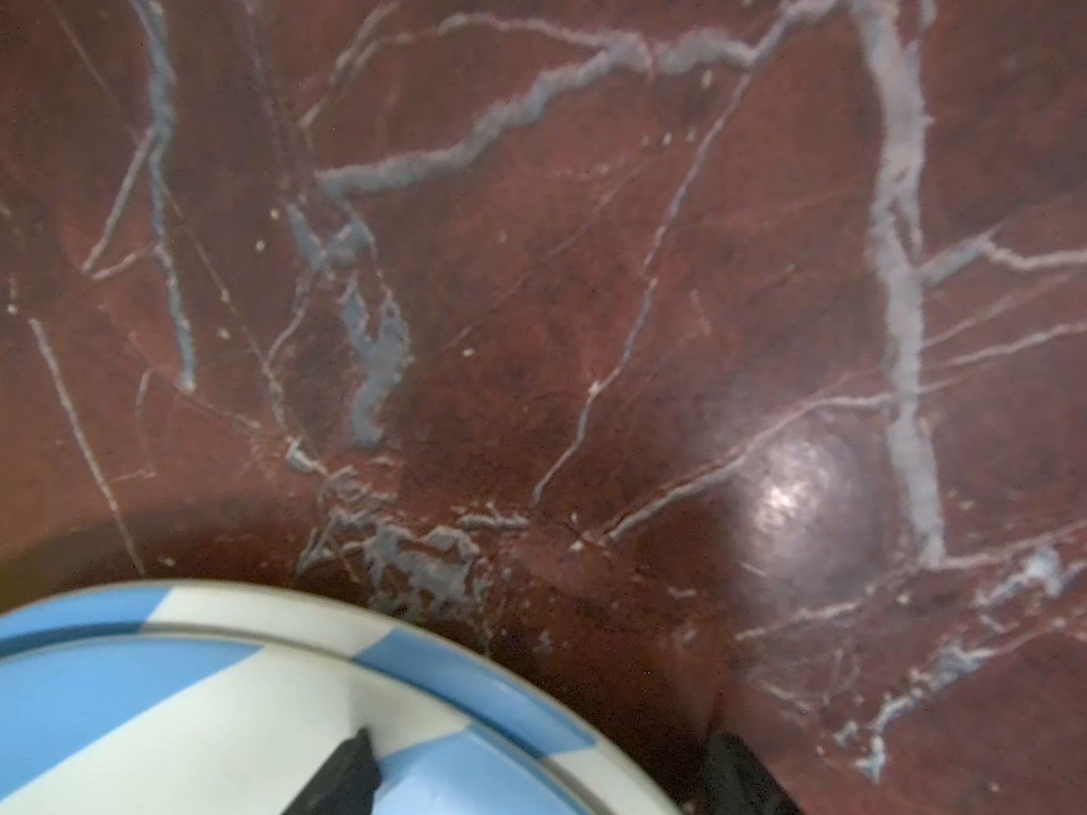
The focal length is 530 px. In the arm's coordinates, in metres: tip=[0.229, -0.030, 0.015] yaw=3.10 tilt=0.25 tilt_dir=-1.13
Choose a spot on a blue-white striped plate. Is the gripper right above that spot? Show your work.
Blue-white striped plate: at (56, 797)
Where the gripper would land: (528, 761)
Error right in the image ≈ -0.087 m
Error up in the image ≈ -0.010 m
Image right, in the arm's axes = (cos(yaw), sin(yaw)) = (cos(3.10), sin(3.10)) = (-0.999, 0.042)
Image up, in the arm's axes = (-sin(yaw), cos(yaw)) = (-0.042, -0.999)
Move = error right × image right + error up × image up = -0.087 × (-0.999, 0.042) + (-0.010) × (-0.042, -0.999) = (0.087, 0.006) m
Target = tip + move = (0.229, -0.030) + (0.087, 0.006) = (0.316, -0.024) m
Length of the move = √(0.087² + 0.006²) = 0.087 m
Lined up (within 0.02 m)? 0.087 ≥ 0.02, so no
